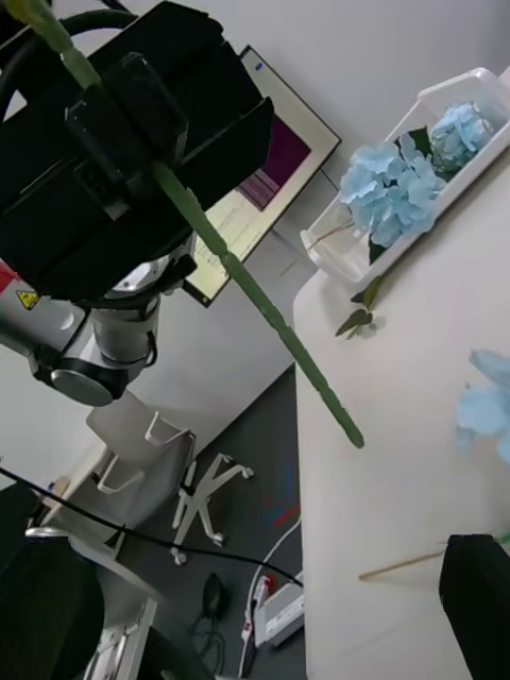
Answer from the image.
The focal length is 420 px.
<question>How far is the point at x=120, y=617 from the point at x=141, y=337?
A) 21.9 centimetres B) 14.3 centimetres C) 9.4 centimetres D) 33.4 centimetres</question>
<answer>D</answer>
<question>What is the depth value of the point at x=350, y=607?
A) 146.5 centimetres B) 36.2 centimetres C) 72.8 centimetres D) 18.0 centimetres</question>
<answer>B</answer>
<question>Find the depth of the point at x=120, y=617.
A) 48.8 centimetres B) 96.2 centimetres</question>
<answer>A</answer>
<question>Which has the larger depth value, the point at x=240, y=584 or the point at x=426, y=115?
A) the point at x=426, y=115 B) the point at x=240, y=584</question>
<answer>B</answer>
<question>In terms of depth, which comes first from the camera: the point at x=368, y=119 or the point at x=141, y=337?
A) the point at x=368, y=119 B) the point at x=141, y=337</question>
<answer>B</answer>
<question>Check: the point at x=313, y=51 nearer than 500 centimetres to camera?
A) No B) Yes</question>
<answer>B</answer>
